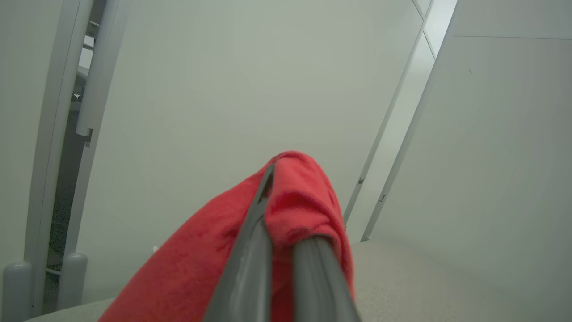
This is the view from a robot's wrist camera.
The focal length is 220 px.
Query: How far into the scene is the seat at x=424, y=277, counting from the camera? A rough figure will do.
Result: The camera sees the seat at x=424, y=277 at a depth of 592 mm.
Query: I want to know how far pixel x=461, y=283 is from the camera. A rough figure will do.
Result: Relative to the camera, pixel x=461, y=283 sits at a depth of 627 mm.
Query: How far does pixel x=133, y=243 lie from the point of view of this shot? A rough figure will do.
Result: Pixel x=133, y=243 has a depth from the camera of 502 mm.
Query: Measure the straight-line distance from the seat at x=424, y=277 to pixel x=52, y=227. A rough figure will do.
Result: The estimated distance from pixel x=52, y=227 to the seat at x=424, y=277 is 872 mm.
